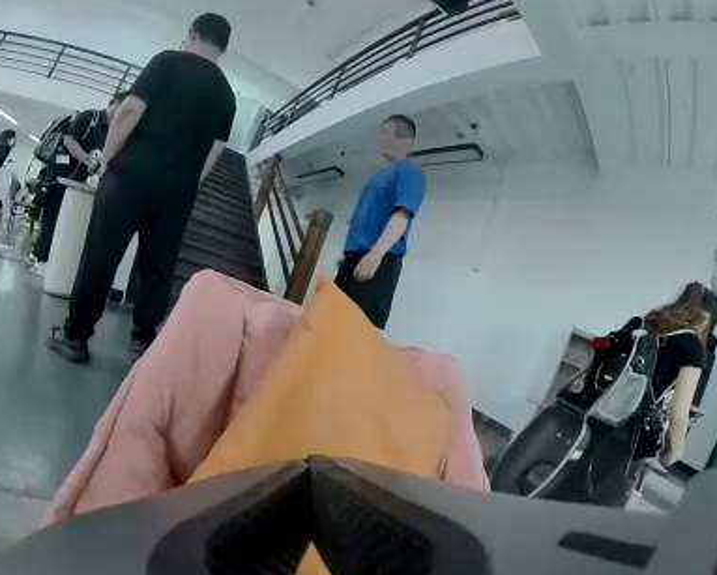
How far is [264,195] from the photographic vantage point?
4.05 metres

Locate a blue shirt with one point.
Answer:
(377, 223)

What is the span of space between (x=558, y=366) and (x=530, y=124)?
204.6 centimetres

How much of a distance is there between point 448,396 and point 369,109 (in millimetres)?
2795

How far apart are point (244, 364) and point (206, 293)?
0.15 metres

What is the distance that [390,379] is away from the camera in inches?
16.72

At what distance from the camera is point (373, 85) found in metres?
2.60

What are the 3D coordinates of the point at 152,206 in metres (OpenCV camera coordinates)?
(-0.789, -0.342, 0.918)

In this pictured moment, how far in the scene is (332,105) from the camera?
10.294 feet

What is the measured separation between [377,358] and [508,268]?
2576 millimetres

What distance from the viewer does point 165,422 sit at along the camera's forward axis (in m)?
0.29

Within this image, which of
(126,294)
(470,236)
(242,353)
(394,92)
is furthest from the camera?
(470,236)

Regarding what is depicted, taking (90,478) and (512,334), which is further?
(512,334)

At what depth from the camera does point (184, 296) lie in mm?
428

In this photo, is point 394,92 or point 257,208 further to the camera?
point 257,208

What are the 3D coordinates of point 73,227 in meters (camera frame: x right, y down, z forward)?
(-1.740, -0.444, 1.228)

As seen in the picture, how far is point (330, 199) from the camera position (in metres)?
4.97

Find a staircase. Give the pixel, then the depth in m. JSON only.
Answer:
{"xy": [221, 227], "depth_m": 3.244}

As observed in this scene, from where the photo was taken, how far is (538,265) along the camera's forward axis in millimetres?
2405
